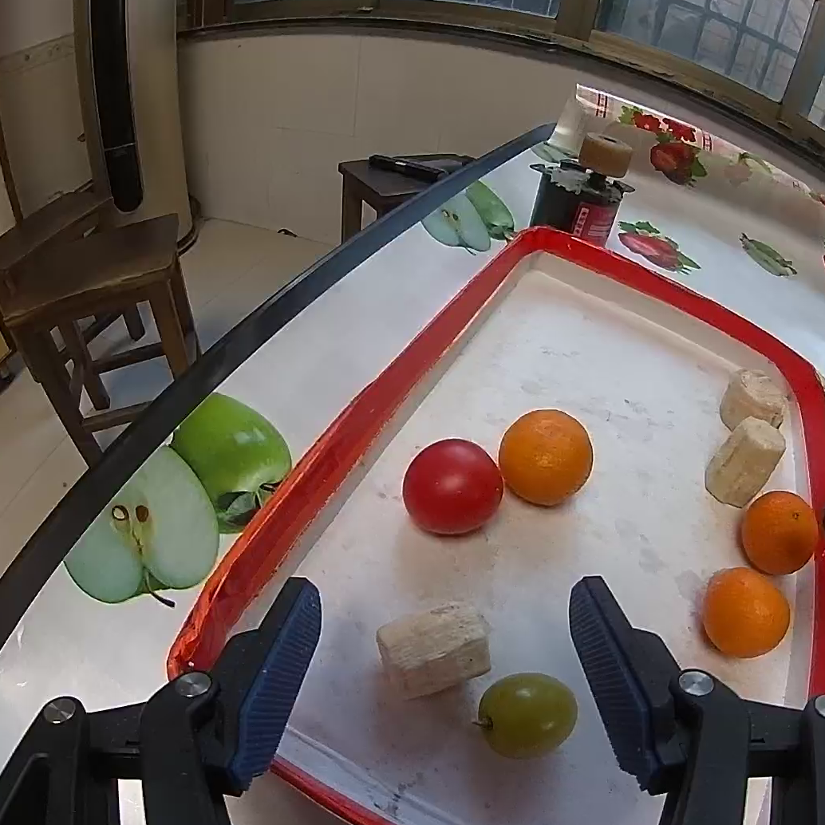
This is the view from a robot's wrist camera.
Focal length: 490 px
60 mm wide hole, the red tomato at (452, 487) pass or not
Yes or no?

Yes.

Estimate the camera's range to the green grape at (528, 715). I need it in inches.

4.6 in.

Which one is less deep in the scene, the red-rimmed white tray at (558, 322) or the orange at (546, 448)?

The orange.

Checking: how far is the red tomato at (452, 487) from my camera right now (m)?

0.156 m.

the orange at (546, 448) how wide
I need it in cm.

3.5 cm.

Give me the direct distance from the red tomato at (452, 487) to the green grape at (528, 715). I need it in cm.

7.4 cm.

